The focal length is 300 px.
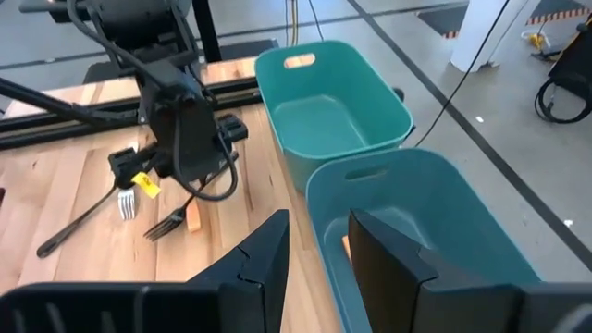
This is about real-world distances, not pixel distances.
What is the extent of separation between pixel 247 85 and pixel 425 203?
42.8 centimetres

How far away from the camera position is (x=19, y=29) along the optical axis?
8.885ft

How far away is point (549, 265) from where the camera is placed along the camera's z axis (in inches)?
48.78

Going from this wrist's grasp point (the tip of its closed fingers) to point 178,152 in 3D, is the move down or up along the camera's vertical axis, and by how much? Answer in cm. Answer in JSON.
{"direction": "up", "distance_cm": 3.4}

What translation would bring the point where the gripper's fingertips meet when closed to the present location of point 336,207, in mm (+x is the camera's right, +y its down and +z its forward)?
(50, 38, 314)

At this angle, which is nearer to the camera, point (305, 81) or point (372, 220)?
point (372, 220)

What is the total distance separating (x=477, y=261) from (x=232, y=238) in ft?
1.04

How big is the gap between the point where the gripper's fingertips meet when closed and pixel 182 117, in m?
0.22

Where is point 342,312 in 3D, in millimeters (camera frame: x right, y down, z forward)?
(55, 159, 328)

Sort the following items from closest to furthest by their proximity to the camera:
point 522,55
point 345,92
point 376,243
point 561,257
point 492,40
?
point 376,243
point 345,92
point 561,257
point 492,40
point 522,55

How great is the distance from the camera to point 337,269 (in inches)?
15.83

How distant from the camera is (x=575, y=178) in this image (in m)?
1.51

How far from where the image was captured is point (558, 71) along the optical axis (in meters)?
1.87

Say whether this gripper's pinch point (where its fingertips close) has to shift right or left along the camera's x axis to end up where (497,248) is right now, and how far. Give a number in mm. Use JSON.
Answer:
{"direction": "right", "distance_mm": 208}

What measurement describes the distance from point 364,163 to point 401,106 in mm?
115

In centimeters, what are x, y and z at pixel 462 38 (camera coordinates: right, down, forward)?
(115.9, -88.2, 203.9)

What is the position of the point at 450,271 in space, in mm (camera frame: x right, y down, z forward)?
(33, 22, 63)

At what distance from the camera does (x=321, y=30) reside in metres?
2.57

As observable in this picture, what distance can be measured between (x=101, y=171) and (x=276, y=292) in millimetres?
564

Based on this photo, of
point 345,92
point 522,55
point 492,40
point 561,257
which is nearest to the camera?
point 345,92

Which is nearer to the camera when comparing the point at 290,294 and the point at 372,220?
the point at 372,220

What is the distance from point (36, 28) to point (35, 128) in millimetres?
3054

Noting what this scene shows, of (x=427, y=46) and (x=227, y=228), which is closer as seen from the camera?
(x=227, y=228)

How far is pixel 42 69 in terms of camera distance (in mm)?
2278

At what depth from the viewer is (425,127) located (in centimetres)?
178.1

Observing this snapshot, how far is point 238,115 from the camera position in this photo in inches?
24.08

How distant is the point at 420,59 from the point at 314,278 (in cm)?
228.5
